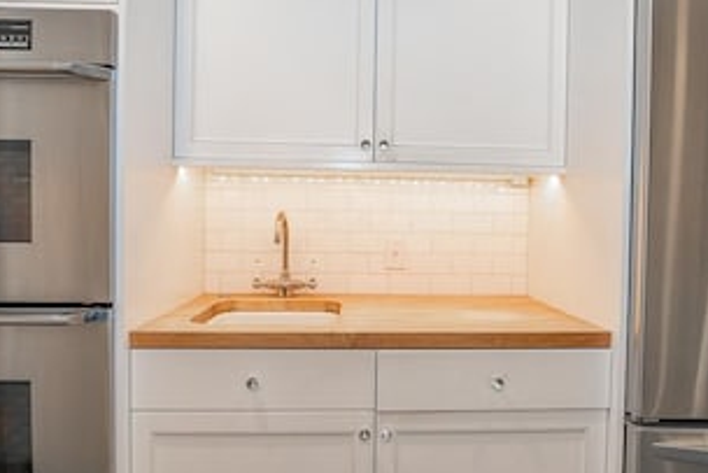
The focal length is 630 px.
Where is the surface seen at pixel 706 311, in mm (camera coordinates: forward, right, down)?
(1563, 897, 188)

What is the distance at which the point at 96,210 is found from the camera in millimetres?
1560

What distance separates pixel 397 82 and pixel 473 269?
0.80 metres

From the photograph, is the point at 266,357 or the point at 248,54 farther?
the point at 248,54

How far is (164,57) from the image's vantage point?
1.86 m

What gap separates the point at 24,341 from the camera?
1563mm

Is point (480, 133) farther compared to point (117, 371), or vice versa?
point (480, 133)

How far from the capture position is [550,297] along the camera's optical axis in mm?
2134

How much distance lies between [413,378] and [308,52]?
103cm

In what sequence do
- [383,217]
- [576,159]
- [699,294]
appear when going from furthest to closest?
[383,217], [576,159], [699,294]

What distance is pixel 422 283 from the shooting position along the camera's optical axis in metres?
2.40

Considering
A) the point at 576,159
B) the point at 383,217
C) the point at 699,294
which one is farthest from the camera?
the point at 383,217

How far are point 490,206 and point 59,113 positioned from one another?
1.50 m

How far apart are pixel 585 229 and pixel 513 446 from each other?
658 mm

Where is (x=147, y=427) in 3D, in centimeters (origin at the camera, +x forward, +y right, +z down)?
(165, -52, 49)

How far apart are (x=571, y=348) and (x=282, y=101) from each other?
1.12 metres

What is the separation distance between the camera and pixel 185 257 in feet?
7.07

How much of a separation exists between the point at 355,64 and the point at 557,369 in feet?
3.56

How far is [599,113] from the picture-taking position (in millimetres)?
1752

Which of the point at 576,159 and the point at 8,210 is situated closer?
the point at 8,210

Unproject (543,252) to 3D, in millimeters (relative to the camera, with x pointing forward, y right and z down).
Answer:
(2213, 679, 57)

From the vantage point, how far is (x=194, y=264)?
227 cm

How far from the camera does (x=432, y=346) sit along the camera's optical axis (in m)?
1.67
